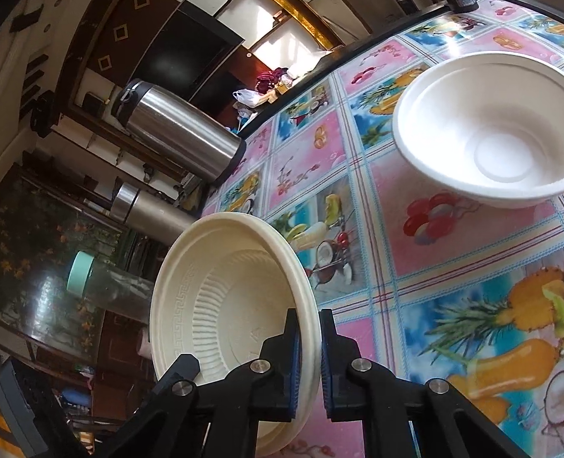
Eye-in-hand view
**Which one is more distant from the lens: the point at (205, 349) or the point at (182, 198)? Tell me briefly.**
Looks like the point at (182, 198).

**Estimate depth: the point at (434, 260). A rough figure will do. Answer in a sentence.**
It's roughly 15 cm from the lens.

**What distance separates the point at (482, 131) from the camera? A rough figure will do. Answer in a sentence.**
I'd estimate 15 cm.

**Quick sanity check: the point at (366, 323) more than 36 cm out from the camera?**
no

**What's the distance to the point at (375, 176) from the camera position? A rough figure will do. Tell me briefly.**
22 cm or so.

